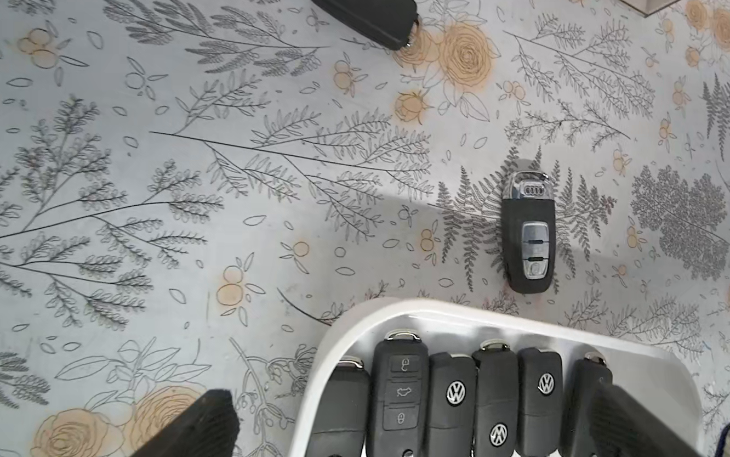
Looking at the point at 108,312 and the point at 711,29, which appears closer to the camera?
the point at 108,312

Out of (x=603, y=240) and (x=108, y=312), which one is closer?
(x=108, y=312)

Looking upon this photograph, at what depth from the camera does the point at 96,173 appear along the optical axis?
196 millimetres

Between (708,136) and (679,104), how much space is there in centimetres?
4.6

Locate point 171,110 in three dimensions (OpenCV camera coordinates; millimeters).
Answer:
(-99, -59, 202)

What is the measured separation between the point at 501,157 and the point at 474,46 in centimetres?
7.6

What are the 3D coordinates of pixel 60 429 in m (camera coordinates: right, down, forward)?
(-0.139, 0.085, 0.198)

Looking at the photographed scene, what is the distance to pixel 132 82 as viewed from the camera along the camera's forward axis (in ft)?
0.648

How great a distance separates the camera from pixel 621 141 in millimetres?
277

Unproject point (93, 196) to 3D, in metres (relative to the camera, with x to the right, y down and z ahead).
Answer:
(-0.130, -0.016, 0.196)

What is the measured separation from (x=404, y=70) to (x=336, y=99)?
1.94 inches

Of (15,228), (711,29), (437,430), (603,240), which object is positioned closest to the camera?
(15,228)

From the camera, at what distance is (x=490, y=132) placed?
0.813 feet

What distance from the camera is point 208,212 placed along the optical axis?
0.684ft

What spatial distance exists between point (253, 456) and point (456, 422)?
11.4cm

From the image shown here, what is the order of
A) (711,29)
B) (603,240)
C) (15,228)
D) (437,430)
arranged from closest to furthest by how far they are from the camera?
1. (15,228)
2. (437,430)
3. (603,240)
4. (711,29)

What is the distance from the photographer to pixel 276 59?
0.213m

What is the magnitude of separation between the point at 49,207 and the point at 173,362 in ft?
0.297

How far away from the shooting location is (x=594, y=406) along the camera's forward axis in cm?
9.1

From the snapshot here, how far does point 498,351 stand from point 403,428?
75mm

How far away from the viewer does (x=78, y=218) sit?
0.641 ft

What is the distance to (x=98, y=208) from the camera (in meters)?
0.197
